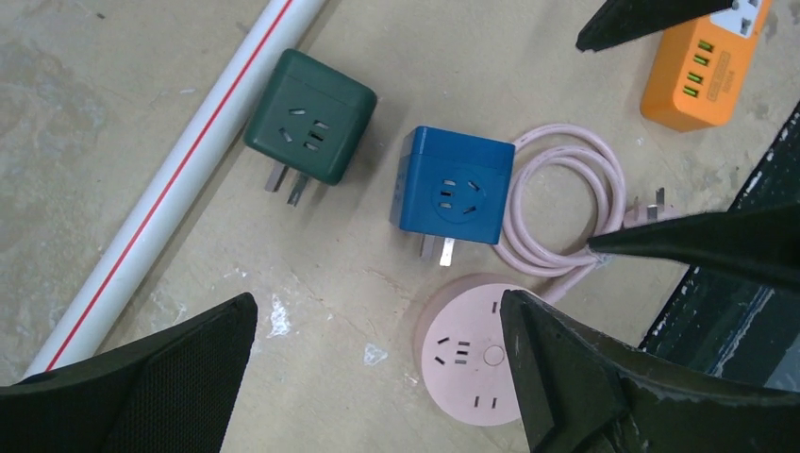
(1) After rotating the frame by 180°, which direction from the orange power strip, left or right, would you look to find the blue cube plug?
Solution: Right.
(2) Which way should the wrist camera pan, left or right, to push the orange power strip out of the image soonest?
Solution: Left.
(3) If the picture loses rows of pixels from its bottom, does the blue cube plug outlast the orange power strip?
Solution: No.
